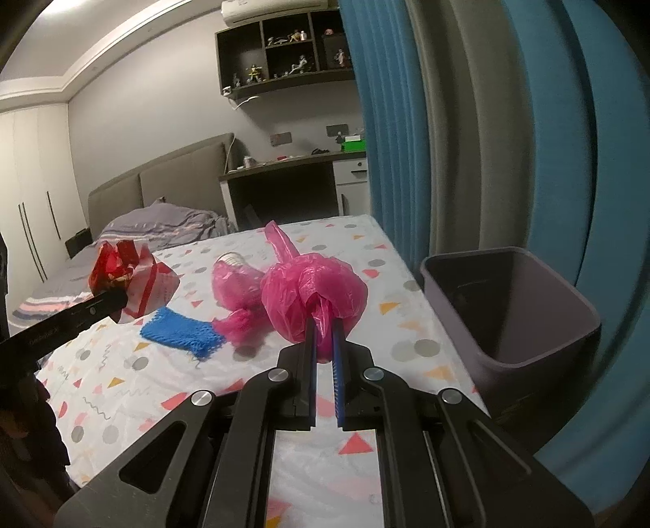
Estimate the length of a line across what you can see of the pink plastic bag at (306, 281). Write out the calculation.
Physical size ≈ 5.0 cm
Endpoints: (275, 328), (323, 256)
Size in the image = √((323 − 275)² + (328 − 256)²) = 87 px
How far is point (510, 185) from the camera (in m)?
0.348
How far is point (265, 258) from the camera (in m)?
0.566
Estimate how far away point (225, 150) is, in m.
1.670
